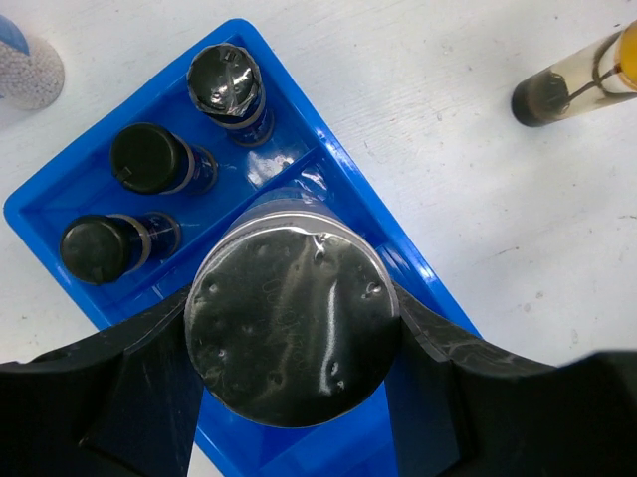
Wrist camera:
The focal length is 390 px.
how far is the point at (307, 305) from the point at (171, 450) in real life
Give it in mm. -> 52 millimetres
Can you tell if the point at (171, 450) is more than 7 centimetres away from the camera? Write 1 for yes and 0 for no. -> 1
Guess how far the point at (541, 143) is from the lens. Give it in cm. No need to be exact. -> 33 centimetres
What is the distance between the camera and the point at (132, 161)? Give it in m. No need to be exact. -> 0.22 metres
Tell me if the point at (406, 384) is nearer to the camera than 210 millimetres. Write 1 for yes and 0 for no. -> 1
